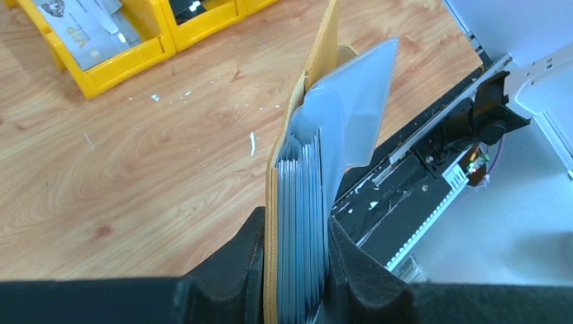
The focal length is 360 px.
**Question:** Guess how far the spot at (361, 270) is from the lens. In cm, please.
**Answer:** 8.2 centimetres or so.

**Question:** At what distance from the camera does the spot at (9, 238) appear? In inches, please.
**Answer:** Looks like 14.3 inches.

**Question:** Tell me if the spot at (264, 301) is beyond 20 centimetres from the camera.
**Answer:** No

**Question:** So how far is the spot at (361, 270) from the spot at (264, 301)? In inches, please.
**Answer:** About 1.2 inches apart.

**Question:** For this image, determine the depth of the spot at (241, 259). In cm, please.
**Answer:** Roughly 9.0 centimetres.

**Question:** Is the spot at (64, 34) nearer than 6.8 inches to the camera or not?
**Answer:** No

